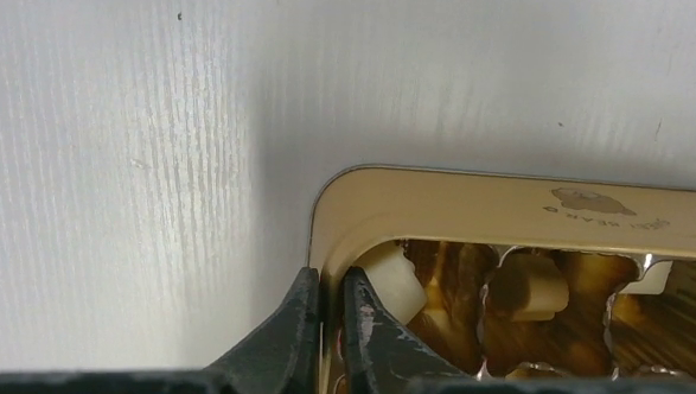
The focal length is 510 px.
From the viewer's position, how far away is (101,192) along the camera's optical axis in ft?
0.561

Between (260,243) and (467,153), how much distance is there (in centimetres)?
8.1

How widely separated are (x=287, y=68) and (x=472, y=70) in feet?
0.202

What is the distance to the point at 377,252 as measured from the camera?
152mm

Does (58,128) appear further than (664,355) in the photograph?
No

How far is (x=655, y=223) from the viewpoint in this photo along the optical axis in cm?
15.5

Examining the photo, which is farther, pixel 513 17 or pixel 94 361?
pixel 94 361

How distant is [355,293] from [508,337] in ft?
0.287

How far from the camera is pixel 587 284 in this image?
18.1 cm

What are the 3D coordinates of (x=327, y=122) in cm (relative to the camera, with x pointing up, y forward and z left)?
(2.5, 17.3, 0.7)

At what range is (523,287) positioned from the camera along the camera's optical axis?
17.5 cm

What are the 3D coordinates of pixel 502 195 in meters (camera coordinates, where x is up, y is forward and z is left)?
(0.000, 0.165, -0.049)

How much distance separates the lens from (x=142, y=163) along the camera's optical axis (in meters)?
0.170

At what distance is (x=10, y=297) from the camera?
18.0 centimetres

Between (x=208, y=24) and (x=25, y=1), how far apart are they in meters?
0.053

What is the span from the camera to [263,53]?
163 mm

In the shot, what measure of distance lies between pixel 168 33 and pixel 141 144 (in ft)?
0.120

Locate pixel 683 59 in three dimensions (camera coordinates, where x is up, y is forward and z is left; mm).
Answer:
(48, 182, -118)

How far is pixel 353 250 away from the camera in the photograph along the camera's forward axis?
0.130 metres

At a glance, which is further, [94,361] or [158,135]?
[94,361]

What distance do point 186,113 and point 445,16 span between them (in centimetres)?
8.9
